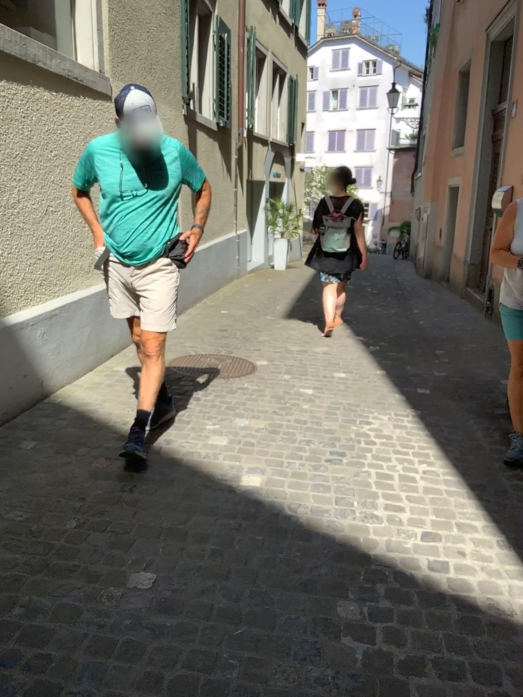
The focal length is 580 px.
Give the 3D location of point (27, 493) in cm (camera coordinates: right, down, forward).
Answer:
(-102, 63, 252)

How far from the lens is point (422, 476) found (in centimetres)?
289

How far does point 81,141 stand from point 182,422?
6.81ft

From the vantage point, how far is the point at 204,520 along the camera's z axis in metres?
2.41

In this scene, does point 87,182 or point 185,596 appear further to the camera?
point 87,182

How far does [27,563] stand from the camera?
80.7 inches

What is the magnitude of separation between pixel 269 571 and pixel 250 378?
87.8 inches

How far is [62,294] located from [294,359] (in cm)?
188

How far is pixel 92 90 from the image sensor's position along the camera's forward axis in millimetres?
4133

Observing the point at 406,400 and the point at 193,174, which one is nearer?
the point at 193,174

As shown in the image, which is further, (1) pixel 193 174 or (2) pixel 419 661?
(1) pixel 193 174

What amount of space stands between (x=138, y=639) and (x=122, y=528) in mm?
618

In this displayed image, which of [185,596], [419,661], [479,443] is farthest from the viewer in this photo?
[479,443]

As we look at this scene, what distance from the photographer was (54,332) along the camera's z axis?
369cm

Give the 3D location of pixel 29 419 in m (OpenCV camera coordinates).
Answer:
(-1.32, 0.41, 3.31)

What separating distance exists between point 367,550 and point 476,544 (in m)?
0.45

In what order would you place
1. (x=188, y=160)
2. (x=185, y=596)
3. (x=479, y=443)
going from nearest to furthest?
(x=185, y=596)
(x=188, y=160)
(x=479, y=443)

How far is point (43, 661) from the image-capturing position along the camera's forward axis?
5.38 ft

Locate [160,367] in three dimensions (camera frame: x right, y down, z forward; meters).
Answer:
(-0.57, 0.12, 3.26)

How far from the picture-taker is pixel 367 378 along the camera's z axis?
4359 millimetres

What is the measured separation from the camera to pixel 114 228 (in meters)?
2.83

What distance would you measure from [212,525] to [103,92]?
335cm

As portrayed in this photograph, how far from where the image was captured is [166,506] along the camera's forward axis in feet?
8.17
